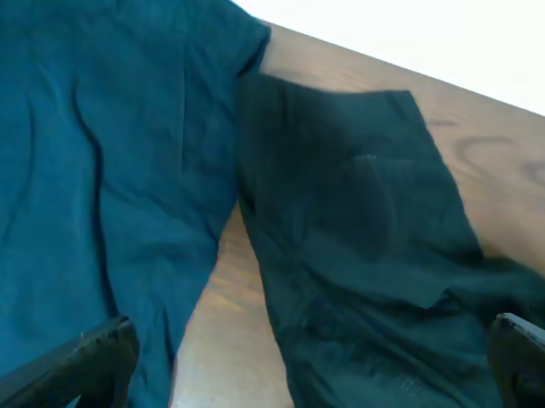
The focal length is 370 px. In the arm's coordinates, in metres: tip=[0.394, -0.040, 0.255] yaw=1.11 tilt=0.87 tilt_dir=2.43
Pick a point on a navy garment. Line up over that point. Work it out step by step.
Navy garment: at (50, 170)
Spot straight below the gripper: (230, 344)
Error right in the image ≈ -0.149 m
Error up in the image ≈ 0.121 m
Image right, in the arm's axes = (cos(yaw), sin(yaw)) = (cos(1.11), sin(1.11)) = (0.445, 0.896)
Image up, in the arm's axes = (-sin(yaw), cos(yaw)) = (-0.896, 0.445)
Move = error right × image right + error up × image up = -0.149 × (0.445, 0.896) + 0.121 × (-0.896, 0.445) = (-0.175, -0.080) m
Target = tip + move = (0.394, -0.040) + (-0.175, -0.080) = (0.219, -0.120) m
Length of the move = √((-0.175)² + (-0.080)²) = 0.192 m
Lined up already (within 0.02 m)? 0.192 ≥ 0.02, so no
